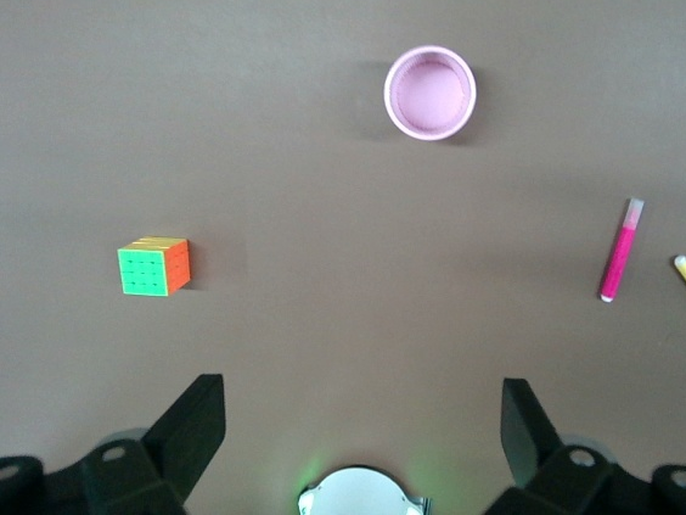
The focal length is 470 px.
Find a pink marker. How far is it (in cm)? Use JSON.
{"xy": [622, 248], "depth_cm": 57.6}
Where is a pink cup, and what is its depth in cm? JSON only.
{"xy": [392, 94], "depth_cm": 49.0}
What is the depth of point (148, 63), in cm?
57.6
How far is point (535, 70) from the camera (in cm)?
54.0
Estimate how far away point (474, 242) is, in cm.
59.7
